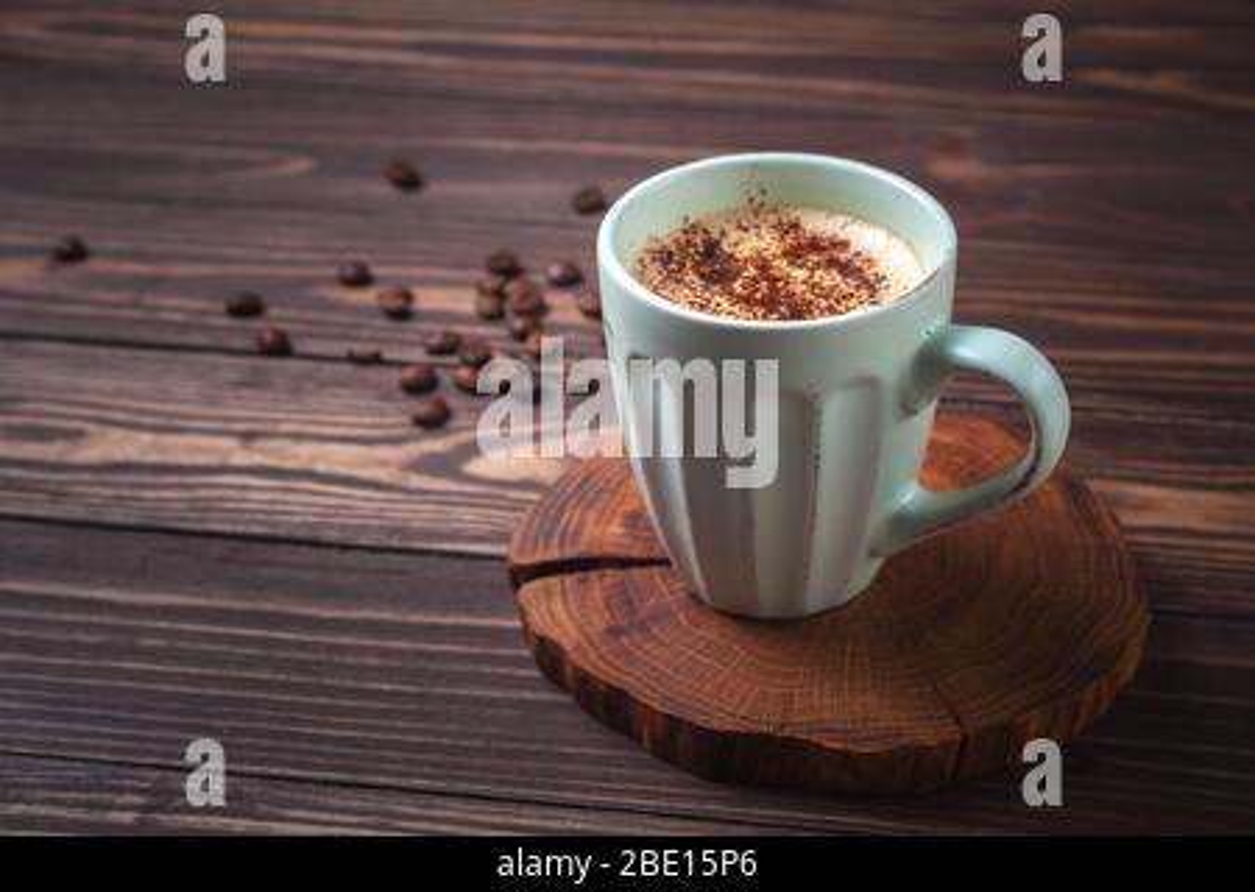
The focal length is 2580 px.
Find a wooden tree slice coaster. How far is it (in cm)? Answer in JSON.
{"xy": [846, 664], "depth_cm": 63.1}
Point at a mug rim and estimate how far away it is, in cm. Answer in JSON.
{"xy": [785, 324], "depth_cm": 59.0}
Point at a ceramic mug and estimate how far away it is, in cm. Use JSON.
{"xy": [821, 394], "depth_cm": 59.9}
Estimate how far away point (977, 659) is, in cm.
62.7
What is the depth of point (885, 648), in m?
0.634
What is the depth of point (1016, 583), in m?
0.651
